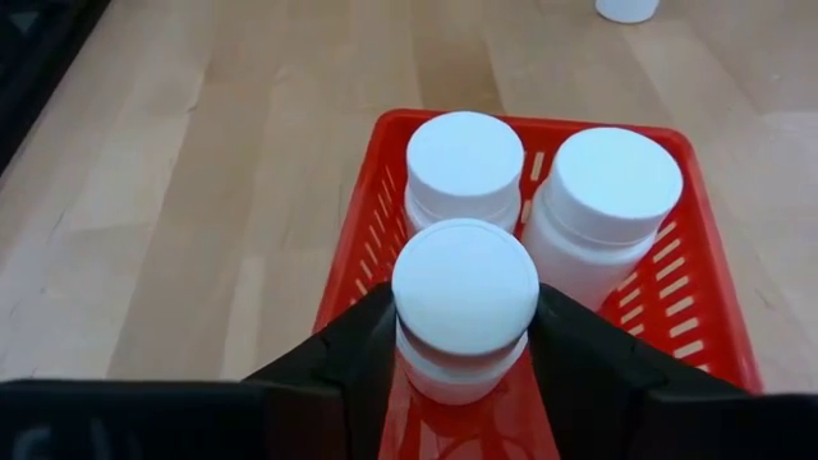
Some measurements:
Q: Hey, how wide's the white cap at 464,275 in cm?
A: 3.6 centimetres
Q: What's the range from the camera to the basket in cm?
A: 12.9 centimetres
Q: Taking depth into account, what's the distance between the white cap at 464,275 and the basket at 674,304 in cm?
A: 7.4 centimetres
